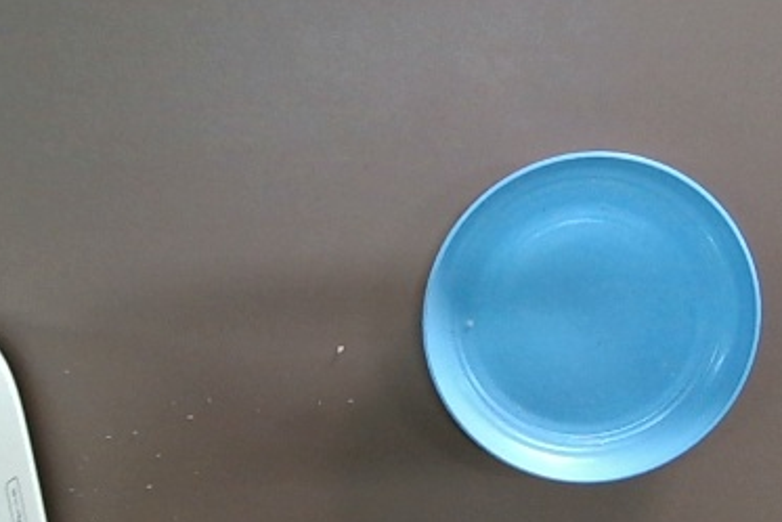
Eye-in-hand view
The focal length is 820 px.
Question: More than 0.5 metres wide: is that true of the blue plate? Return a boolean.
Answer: false

